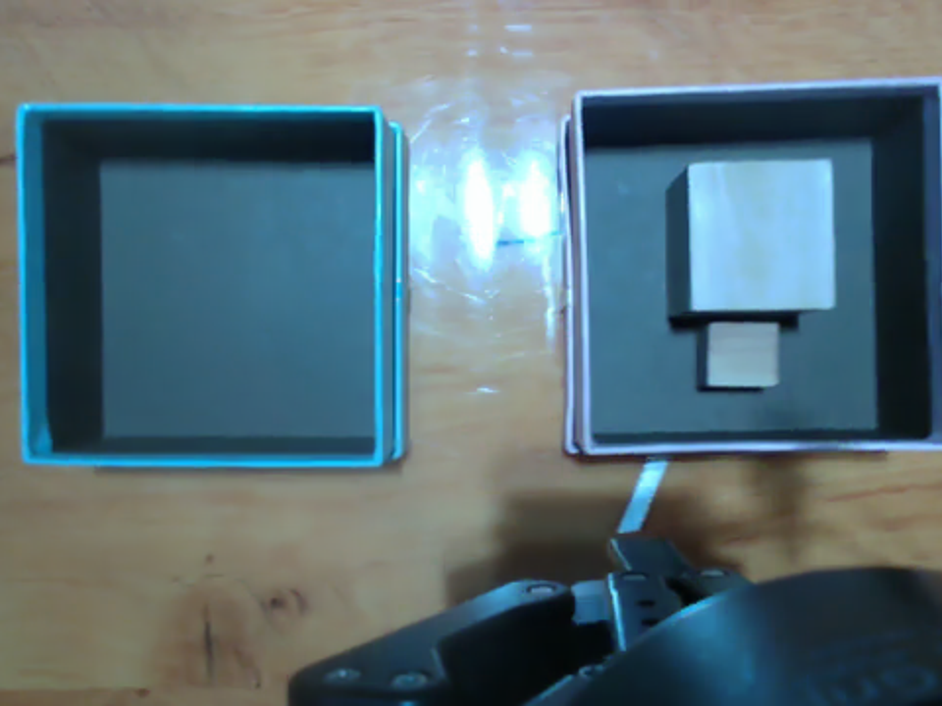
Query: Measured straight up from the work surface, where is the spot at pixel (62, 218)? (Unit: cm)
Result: approximately 4.7 cm
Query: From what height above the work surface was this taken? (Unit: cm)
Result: approximately 43.4 cm
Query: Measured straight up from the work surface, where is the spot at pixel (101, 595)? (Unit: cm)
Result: approximately 0.0 cm
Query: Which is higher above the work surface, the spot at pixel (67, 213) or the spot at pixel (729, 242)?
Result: the spot at pixel (729, 242)
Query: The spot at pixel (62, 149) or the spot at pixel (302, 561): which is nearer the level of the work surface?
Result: the spot at pixel (302, 561)
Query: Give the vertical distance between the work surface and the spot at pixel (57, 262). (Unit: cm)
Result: approximately 5.1 cm
